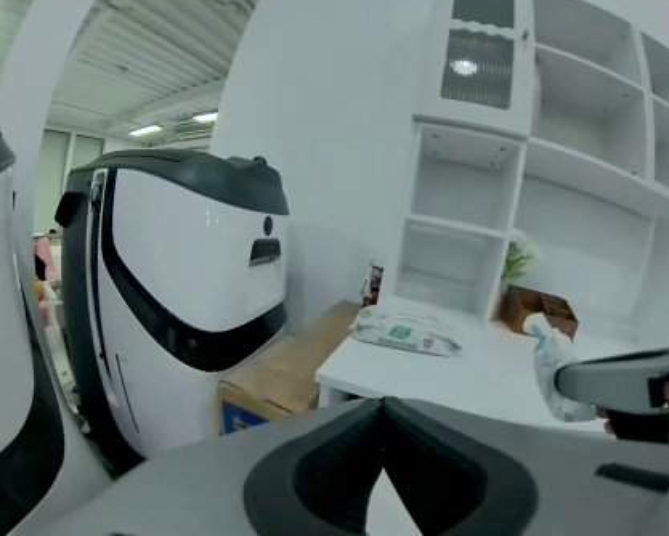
Question: When you look at this picture and think about how far things are from the camera, which would you say is nearer, the spot at pixel 212,85 or the spot at pixel 332,73? Format: JSON
Answer: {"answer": "spot at pixel 332,73"}

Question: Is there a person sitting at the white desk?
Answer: No, nobody is sitting at the desk.

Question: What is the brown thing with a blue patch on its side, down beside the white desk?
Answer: A cardboard box

Question: What distance is the spot located at 546,347 from the camera at, in inches? Format: JSON
Answer: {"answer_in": 5.0}

Question: Along the viewing direction, how far away is the spot at pixel 552,92, in inches? Format: JSON
Answer: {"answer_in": 20.1}

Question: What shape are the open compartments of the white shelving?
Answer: Rectangular

